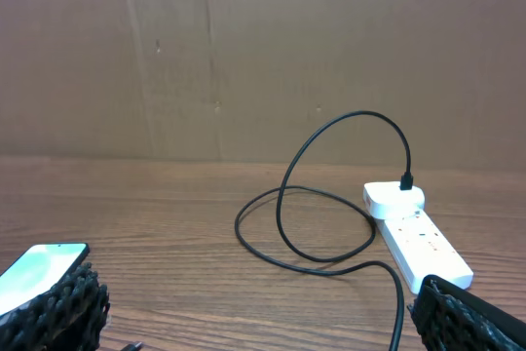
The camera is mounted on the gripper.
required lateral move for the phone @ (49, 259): Left.
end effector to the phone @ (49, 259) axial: 8.7 inches.
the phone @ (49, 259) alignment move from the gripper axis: Left by 10.2 inches; down by 6.9 inches.
